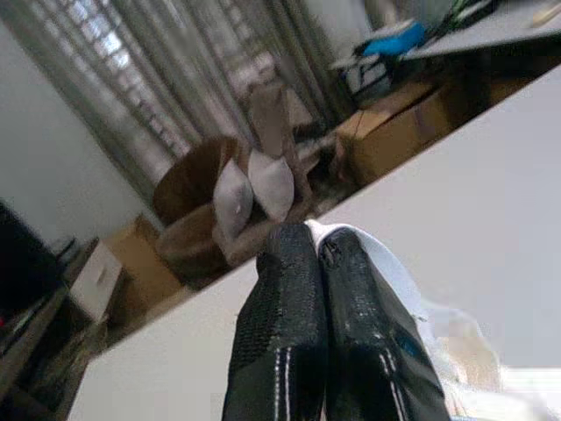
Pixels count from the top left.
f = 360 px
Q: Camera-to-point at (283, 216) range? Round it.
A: 138cm
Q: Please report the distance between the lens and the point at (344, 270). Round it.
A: 7cm
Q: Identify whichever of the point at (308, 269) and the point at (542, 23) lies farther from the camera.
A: the point at (542, 23)
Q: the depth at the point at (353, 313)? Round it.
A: 6cm
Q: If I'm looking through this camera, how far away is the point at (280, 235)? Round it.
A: 8cm
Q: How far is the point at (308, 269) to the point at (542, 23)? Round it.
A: 125cm
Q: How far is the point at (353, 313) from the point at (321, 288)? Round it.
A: 1cm
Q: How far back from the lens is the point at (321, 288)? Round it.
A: 7cm
